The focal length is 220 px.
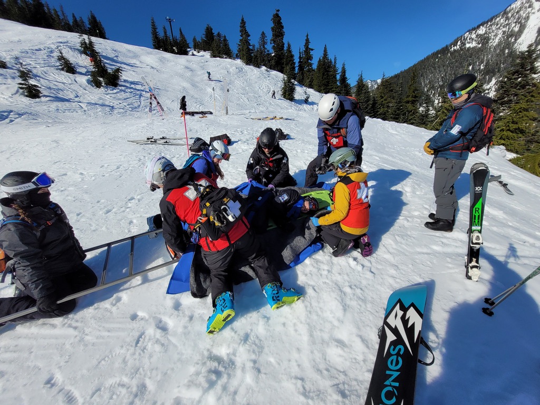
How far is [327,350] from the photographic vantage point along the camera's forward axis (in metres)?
2.17

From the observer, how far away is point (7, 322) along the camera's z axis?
250 cm

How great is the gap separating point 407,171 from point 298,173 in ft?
11.3

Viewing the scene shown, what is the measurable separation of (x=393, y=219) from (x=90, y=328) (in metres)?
4.79

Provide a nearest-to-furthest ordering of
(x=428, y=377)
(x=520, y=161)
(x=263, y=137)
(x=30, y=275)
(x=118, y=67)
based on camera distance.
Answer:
(x=428, y=377) → (x=30, y=275) → (x=263, y=137) → (x=520, y=161) → (x=118, y=67)

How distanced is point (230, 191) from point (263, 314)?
1.45 m

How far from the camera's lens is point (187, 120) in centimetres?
1304

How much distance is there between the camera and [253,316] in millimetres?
2533

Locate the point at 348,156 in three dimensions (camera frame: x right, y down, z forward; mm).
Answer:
(1073, -625, 3051)

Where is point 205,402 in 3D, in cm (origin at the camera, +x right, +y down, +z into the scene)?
(-54, 167, 186)

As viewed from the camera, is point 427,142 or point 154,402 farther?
point 427,142

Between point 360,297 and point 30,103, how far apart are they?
2191 centimetres

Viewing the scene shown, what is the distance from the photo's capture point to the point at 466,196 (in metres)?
5.30

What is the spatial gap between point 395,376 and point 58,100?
76.9ft

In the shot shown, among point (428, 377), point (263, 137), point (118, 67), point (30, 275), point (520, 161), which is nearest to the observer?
point (428, 377)

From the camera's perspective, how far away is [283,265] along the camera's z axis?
312cm

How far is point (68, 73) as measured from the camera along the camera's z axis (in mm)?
20438

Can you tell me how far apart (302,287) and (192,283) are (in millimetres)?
1381

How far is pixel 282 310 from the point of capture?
2.58 metres

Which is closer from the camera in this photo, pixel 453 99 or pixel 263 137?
pixel 453 99

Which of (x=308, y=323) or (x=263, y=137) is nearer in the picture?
(x=308, y=323)

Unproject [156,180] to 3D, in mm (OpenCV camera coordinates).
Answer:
(-1470, -291, 2893)

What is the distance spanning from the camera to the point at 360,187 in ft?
9.86
